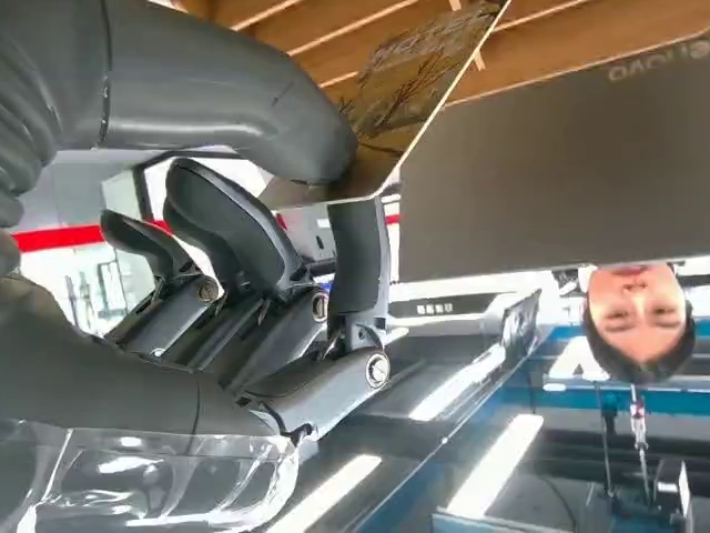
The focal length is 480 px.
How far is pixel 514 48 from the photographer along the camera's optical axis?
0.245 m

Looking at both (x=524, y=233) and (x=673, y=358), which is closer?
(x=524, y=233)

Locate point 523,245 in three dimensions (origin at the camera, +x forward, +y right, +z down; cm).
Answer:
(31.8, 11.1, -1.3)

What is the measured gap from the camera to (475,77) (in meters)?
0.255

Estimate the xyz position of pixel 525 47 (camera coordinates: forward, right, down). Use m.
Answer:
(0.243, 0.086, -0.111)

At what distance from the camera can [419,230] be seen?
1.189 ft

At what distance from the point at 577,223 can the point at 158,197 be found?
3.873 meters

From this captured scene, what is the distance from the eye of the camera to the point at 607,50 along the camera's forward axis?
22.4 cm

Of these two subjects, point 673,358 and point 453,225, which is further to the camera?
point 673,358

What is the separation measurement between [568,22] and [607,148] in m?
0.102

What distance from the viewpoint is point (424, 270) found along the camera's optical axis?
35.3 centimetres

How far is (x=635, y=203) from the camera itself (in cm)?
29.0

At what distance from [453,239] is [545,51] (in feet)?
0.458

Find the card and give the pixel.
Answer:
(408, 78)

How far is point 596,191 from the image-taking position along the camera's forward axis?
0.303 metres

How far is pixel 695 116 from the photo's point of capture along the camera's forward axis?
287mm

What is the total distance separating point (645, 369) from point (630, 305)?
10.5cm

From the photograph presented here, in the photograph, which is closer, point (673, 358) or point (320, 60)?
point (320, 60)
